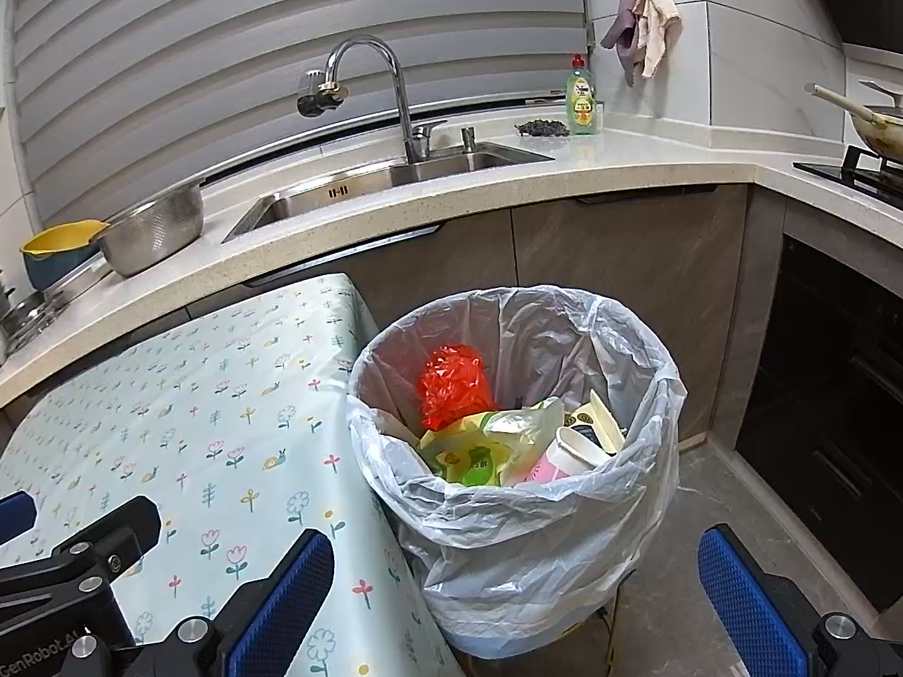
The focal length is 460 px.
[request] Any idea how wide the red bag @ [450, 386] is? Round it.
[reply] roughly 6 centimetres
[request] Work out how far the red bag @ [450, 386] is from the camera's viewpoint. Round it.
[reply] It's roughly 38 centimetres from the lens.
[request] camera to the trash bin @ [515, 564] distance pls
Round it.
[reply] 28 centimetres, roughly.
